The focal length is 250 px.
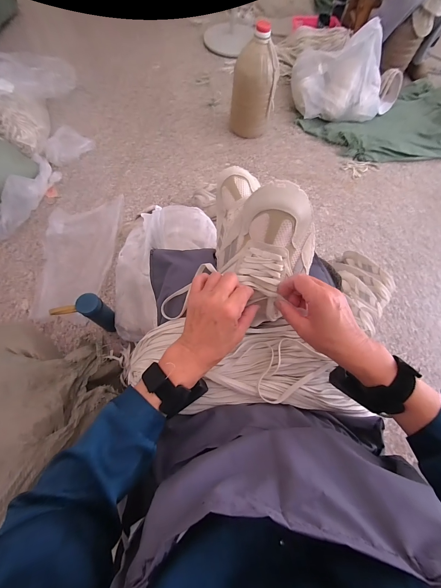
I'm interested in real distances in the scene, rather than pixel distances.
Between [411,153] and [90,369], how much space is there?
1674mm

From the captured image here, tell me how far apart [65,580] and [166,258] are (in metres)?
0.368

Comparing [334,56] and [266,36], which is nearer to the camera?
[266,36]

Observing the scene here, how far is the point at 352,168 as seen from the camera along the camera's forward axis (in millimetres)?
1213

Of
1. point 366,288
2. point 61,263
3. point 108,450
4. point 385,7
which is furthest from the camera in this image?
point 385,7

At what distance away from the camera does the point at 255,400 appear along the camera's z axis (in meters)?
0.372

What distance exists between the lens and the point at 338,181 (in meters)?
1.175

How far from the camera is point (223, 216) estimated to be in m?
0.438

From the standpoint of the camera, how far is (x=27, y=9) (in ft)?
5.435

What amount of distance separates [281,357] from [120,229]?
86.6 cm

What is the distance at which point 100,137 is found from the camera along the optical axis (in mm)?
1182

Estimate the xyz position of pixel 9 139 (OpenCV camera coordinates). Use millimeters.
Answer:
(-823, -601, 972)

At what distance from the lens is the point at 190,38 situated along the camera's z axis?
1.573m

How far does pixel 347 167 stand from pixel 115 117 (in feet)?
3.844

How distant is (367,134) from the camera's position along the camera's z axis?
129.0 centimetres

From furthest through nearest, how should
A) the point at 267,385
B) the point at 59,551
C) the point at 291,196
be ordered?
the point at 267,385 > the point at 291,196 > the point at 59,551

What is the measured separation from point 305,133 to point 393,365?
139.2 centimetres

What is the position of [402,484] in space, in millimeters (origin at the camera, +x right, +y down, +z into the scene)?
(157, 165, 215)

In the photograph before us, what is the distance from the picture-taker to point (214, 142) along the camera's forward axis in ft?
4.054

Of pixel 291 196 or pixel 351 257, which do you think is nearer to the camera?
pixel 291 196

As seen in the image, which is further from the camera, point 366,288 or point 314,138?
point 314,138

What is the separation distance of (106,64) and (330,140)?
1.357 metres

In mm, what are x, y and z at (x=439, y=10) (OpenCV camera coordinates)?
(1041, -1347, 1184)
